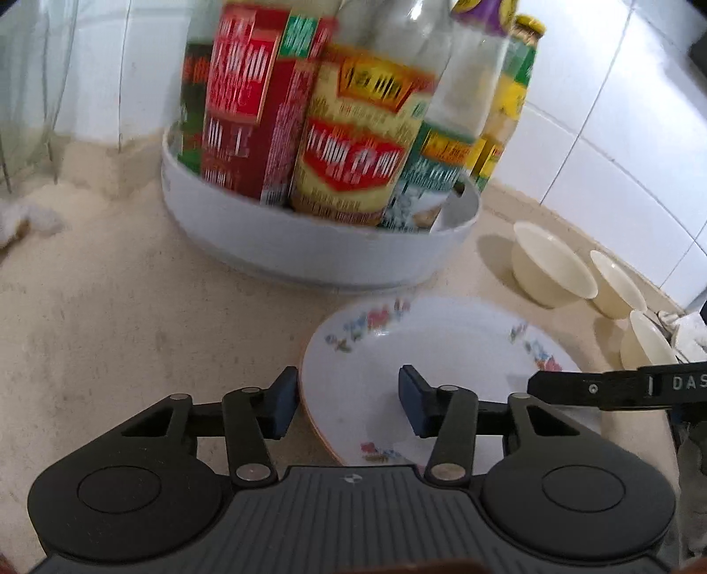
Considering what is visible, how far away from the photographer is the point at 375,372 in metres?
0.167

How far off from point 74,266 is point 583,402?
0.333 metres

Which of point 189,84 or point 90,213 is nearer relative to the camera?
point 189,84

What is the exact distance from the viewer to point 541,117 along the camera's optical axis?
34.2 cm

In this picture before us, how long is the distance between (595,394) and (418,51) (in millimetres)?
197

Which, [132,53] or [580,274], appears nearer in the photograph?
[132,53]

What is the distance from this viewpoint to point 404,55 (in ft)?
0.411

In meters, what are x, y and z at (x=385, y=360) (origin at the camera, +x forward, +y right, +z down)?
(0.175, 0.019, 0.035)

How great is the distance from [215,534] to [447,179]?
0.751 feet

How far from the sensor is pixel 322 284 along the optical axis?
21.5 cm

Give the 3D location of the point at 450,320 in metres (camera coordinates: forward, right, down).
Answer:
(0.202, 0.063, 0.015)

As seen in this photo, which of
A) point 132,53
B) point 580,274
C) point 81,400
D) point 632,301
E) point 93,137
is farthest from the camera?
point 632,301

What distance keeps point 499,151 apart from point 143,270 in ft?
1.234

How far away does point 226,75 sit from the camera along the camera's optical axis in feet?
0.431

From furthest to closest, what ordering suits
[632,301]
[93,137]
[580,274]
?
1. [632,301]
2. [580,274]
3. [93,137]

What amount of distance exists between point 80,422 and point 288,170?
18.5cm

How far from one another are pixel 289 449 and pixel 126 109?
0.975 ft

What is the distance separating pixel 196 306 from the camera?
18.6 centimetres

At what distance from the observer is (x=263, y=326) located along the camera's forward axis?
0.628 ft

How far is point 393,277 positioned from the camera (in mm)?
223

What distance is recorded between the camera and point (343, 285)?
0.715 feet

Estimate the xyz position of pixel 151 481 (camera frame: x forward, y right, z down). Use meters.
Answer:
(0.051, -0.041, 0.038)
